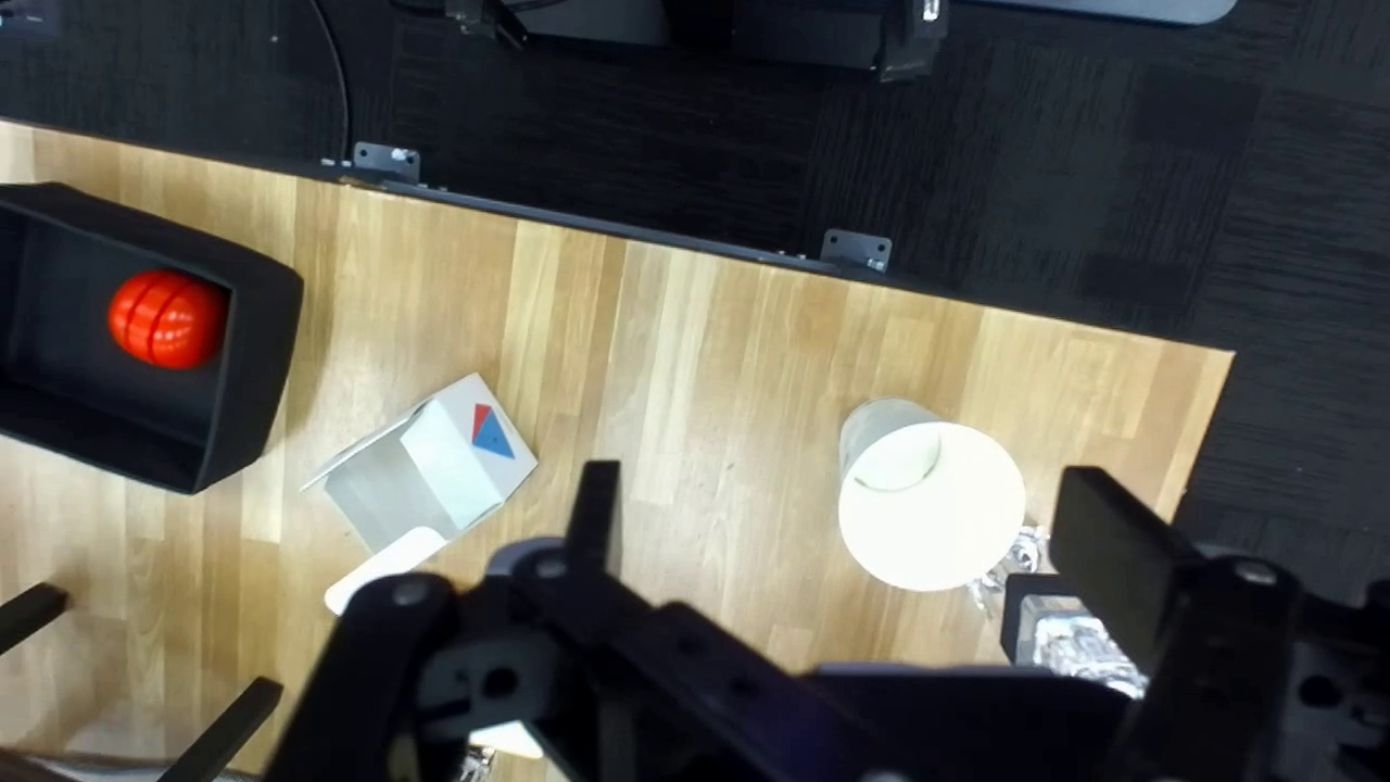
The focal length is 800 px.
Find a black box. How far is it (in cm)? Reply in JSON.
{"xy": [166, 427], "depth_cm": 50.1}
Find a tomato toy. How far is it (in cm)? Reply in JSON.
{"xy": [166, 318], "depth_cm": 44.0}
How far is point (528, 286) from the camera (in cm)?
48.1
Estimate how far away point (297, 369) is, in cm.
50.4
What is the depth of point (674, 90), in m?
1.126
